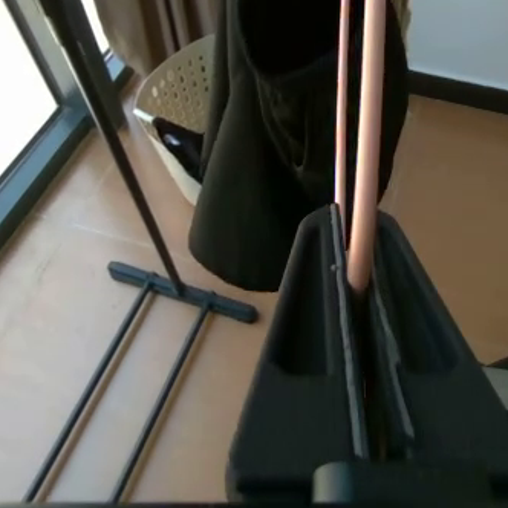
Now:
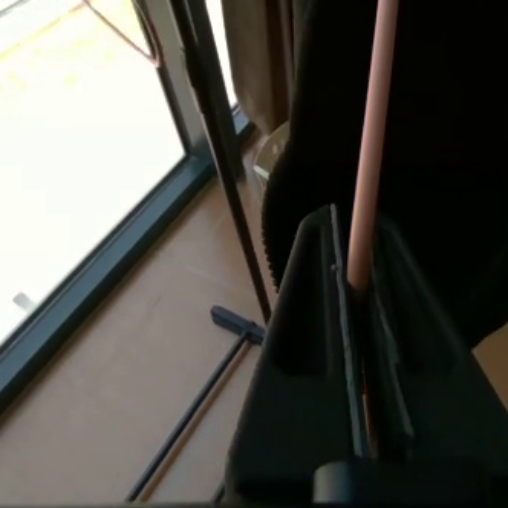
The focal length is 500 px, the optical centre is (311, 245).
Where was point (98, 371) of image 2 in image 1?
out of view
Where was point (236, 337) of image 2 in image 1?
[138, 290]
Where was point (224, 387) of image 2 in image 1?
[132, 341]
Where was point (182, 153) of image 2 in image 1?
[55, 106]
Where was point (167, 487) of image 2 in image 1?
[85, 446]
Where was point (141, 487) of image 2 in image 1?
[57, 451]
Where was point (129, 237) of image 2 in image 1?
[4, 201]
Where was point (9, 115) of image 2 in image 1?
out of view
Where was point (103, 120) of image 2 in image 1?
out of view
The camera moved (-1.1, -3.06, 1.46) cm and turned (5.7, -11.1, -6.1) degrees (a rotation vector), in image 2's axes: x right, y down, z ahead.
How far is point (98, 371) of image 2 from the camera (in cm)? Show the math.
In image 1: out of view, so can't triangulate
Depth by eye: about 125.1 cm
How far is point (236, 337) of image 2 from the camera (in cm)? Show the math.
In image 1: (138, 290)
Lens distortion: small
Without the rotation = (138, 290) rotated by (-5.7, 11.1, 6.1) degrees = (233, 324)
Parallax in y = 324 - 337 = -13 px
Pixels from centre = 324 - 245 = 79 px
Depth = (focal length * move down - pixels from centre * move ahead) / parallax = (500 * (-3.06) - 79 * 1.46) / (-13) = (-1530 - 115.34) / (-13) = -1645.34 / (-13) = 126.6 cm
